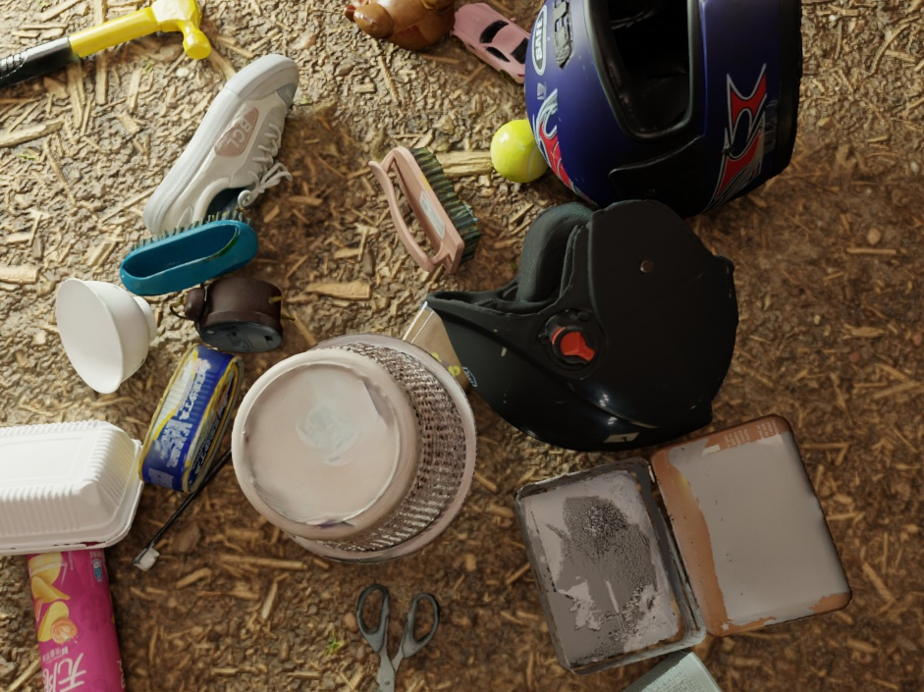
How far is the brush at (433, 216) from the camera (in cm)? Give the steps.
Edge pixels: (390, 150), (459, 266)
Actual span parallel to the image plane ≈ 14.1 cm
Span in pixels = sqrt((459 - 390)^2 + (266 - 150)^2) = 135 px
Focal length ≈ 900 px
Depth = focal length * actual span / span in pixels = 900 * 14.1 / 135 = 94.0 cm
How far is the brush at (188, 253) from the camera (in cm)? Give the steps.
Edge pixels: (121, 280), (257, 235)
Actual span parallel to the image plane ≈ 14.0 cm
Span in pixels = sqrt((257 - 121)^2 + (280 - 235)^2) = 143 px
Depth = focal length * actual span / span in pixels = 900 * 14.0 / 143 = 88.1 cm
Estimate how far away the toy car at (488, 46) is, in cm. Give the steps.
Edge pixels: (454, 13), (525, 60)
Actual span parallel to the image plane ≈ 9.4 cm
Span in pixels = sqrt((525 - 454)^2 + (60 - 13)^2) = 85 px
Depth = focal length * actual span / span in pixels = 900 * 9.4 / 85 = 99.5 cm
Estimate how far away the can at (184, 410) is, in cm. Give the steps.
Edge pixels: (216, 349), (165, 487)
Actual span parallel to the image plane ≈ 14.4 cm
Span in pixels = sqrt((216 - 165)^2 + (487 - 349)^2) = 147 px
Depth = focal length * actual span / span in pixels = 900 * 14.4 / 147 = 88.2 cm
